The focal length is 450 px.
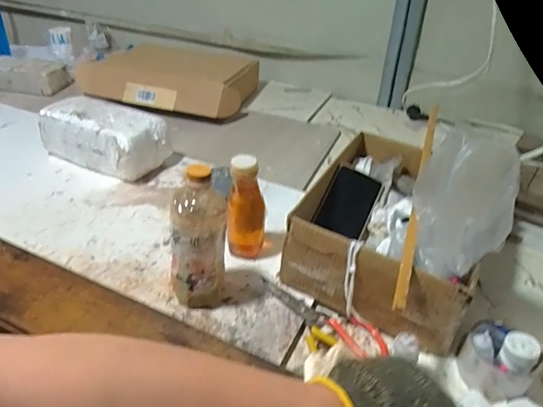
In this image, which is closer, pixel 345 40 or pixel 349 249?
pixel 349 249

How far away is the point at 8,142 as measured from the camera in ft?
3.397

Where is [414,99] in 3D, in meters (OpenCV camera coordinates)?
(0.372, -0.272, 1.171)

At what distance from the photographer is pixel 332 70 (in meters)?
1.378

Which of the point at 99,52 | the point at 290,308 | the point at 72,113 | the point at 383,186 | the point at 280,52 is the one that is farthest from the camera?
the point at 99,52

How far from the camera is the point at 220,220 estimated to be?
546mm

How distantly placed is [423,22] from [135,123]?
2.522 feet

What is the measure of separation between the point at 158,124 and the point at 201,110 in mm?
262

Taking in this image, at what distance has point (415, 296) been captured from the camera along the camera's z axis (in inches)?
22.07

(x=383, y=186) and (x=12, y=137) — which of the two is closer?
(x=383, y=186)

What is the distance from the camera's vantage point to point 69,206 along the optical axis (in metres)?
0.812

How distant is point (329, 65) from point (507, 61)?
48.7 cm

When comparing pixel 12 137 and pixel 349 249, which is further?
pixel 12 137

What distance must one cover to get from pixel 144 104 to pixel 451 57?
78.4cm

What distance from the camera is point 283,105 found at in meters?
1.277

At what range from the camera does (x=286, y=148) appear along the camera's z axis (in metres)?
1.049

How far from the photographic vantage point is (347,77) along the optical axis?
1384 millimetres

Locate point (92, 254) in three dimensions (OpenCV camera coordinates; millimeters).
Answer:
(-281, 80, 707)

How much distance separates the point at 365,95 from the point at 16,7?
151.8cm

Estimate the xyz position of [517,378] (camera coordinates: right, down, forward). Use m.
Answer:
(0.286, 0.204, 0.524)

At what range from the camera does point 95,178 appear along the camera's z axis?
0.894m

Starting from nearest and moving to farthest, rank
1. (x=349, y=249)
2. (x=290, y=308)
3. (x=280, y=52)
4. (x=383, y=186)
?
1. (x=349, y=249)
2. (x=290, y=308)
3. (x=383, y=186)
4. (x=280, y=52)

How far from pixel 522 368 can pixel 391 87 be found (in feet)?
2.958
